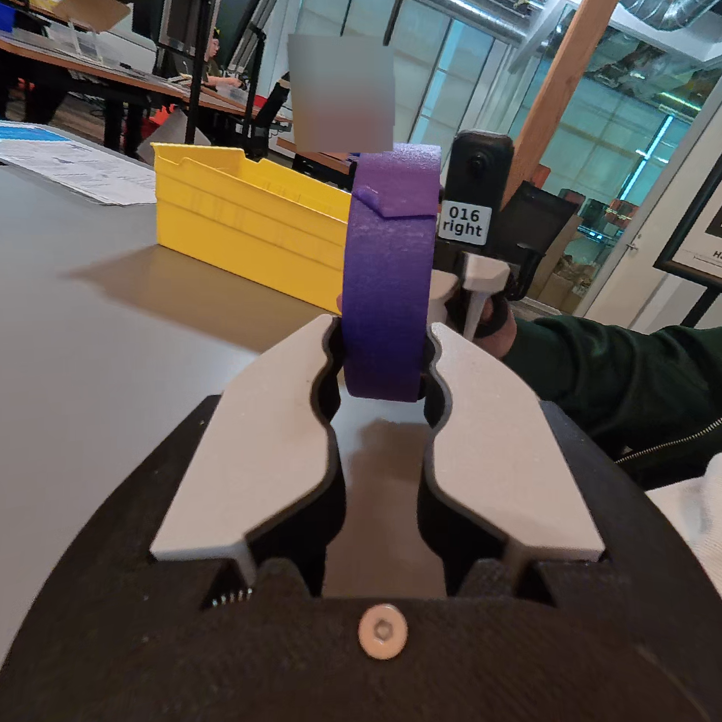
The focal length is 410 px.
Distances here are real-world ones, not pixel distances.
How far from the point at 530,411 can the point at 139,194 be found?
65.6 cm

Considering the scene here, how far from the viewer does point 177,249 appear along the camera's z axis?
0.466m

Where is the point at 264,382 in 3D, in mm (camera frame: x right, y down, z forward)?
(-23, 5, 100)

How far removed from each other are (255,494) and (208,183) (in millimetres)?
421

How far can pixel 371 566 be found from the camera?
21.3 cm

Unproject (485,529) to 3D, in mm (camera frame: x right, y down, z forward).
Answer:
(20, 27, 65)

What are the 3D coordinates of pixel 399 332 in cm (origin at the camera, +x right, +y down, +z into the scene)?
(1.2, -0.8, 12.2)

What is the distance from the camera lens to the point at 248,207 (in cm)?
42.4

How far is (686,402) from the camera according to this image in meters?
0.362

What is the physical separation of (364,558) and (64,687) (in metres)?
0.180

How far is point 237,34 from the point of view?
1.342 meters

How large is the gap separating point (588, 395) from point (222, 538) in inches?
15.60

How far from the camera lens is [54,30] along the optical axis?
2.463 metres

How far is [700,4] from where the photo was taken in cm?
267.4

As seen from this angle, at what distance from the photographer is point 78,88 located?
7.050 feet

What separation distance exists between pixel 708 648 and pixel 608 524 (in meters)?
0.018

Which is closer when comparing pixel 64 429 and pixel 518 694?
pixel 518 694

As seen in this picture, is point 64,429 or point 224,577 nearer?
point 224,577

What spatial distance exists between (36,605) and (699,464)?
1.496 ft

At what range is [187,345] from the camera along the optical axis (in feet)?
1.065
